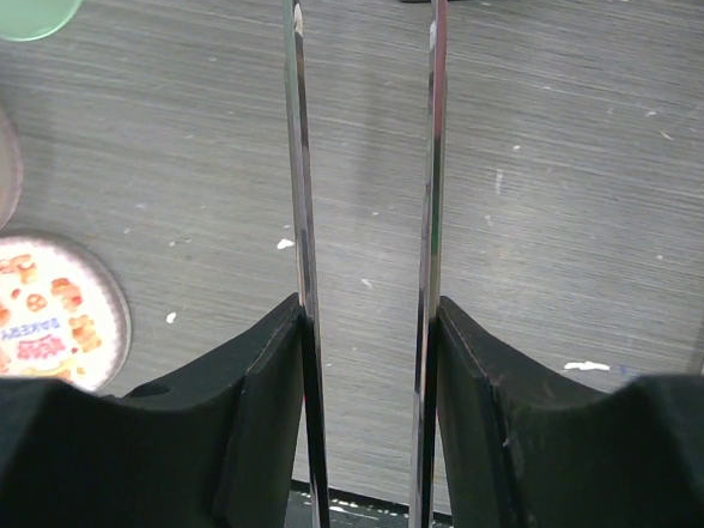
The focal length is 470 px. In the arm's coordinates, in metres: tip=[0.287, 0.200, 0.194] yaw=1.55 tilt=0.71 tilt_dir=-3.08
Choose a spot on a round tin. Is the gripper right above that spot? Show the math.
Round tin: pixel (65, 315)
Going straight down, the gripper lands at: (391, 230)
Error right in the image ≈ -0.238 m
Error up in the image ≈ -0.063 m
Image right, in the arm's axes = (cos(yaw), sin(yaw)) = (cos(1.55), sin(1.55)) = (0.021, 1.000)
Image up, in the arm's axes = (-sin(yaw), cos(yaw)) = (-1.000, 0.021)
Move = error right × image right + error up × image up = -0.238 × (0.021, 1.000) + (-0.063) × (-1.000, 0.021) = (0.058, -0.239) m
Goal = tip + move = (0.287, 0.200) + (0.058, -0.239) = (0.345, -0.039) m
Length of the move = √(0.058² + (-0.239)²) = 0.246 m
Lined up (within 0.02 m)? 0.246 ≥ 0.02, so no
